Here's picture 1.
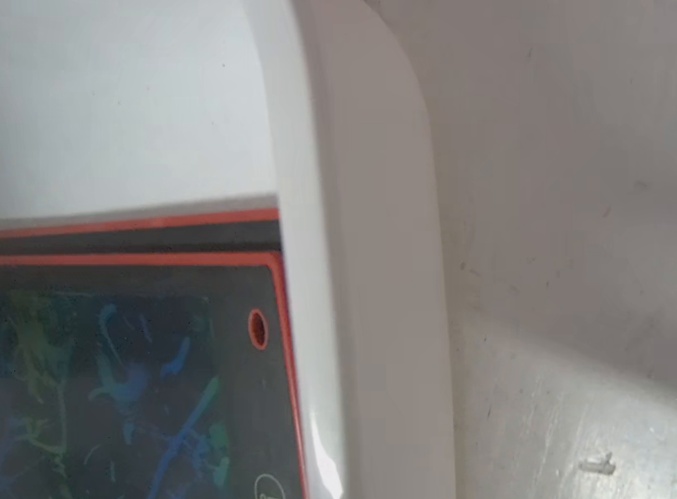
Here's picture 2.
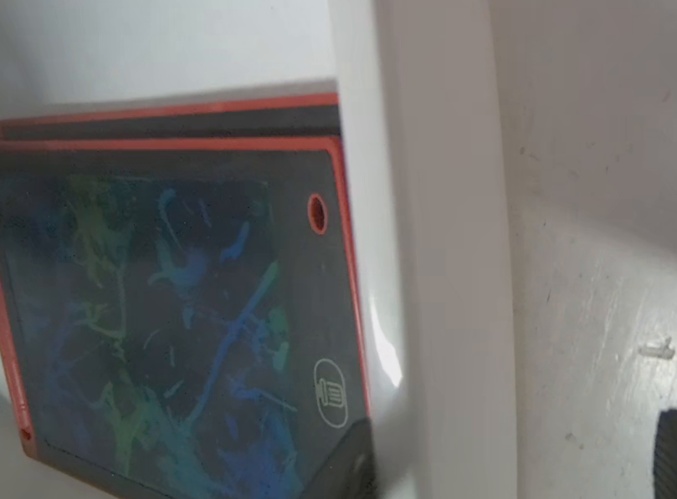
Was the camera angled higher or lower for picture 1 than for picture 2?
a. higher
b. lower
a
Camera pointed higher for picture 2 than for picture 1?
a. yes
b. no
b
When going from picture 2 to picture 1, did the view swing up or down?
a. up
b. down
a
